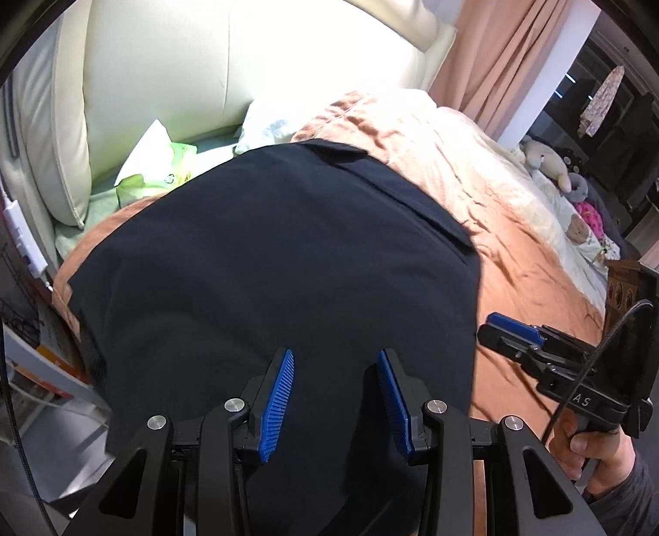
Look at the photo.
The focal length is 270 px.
Q: In this picture, how far from the camera is point (520, 111)?
A: Approx. 105.9 centimeters
Q: Need depth of point (174, 308) from the camera.
A: Approx. 11.9 centimeters
Q: What is the depth value of the rust-orange blanket at (517, 262)?
A: Approx. 56.7 centimeters
Q: Assess if point (520, 258) is at a larger distance from the camera than point (360, 146).
A: Yep
Q: Point (160, 391) vs point (448, 262): is the first one nearer the camera?
A: Yep
